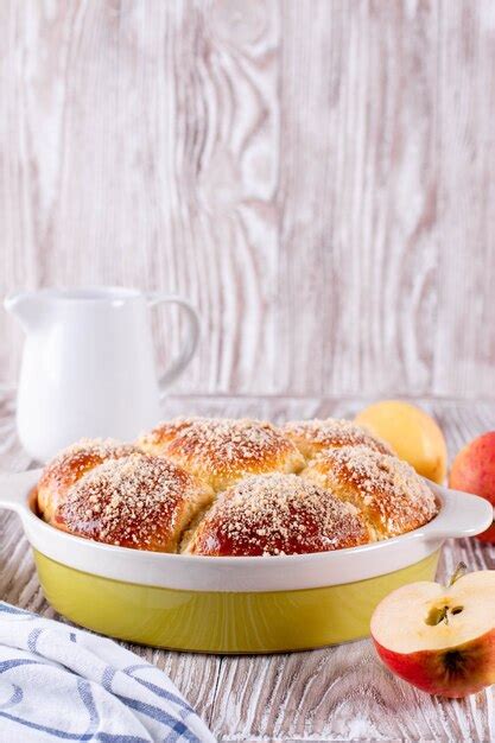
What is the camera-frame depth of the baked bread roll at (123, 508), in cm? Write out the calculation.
Opposite edges: (69, 487), (196, 515)
Physical span parallel to the image plane ≈ 7.2 cm
Span in the image = sqrt((196 - 69)^2 + (515 - 487)^2) = 130 px
Focal length ≈ 1500 px
Depth = focal length * physical span / span in the image = 1500 * 7.2 / 130 = 83.1 cm
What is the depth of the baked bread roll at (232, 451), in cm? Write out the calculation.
Opposite edges: (139, 445), (299, 451)
Physical span parallel to the image plane ≈ 9.5 cm
Span in the image = sqrt((299 - 139)^2 + (451 - 445)^2) = 160 px
Depth = focal length * physical span / span in the image = 1500 * 9.5 / 160 = 89.1 cm
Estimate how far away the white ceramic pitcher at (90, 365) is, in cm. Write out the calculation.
Opposite edges: (8, 311), (197, 313)
Physical span parallel to the image plane ≈ 14.1 cm
Span in the image = sqrt((197 - 8)^2 + (313 - 311)^2) = 189 px
Depth = focal length * physical span / span in the image = 1500 * 14.1 / 189 = 111.9 cm
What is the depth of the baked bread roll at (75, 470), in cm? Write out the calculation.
Opposite edges: (42, 518), (134, 444)
Physical span parallel to the image plane ≈ 7.0 cm
Span in the image = sqrt((134 - 42)^2 + (518 - 444)^2) = 118 px
Depth = focal length * physical span / span in the image = 1500 * 7.0 / 118 = 89.0 cm
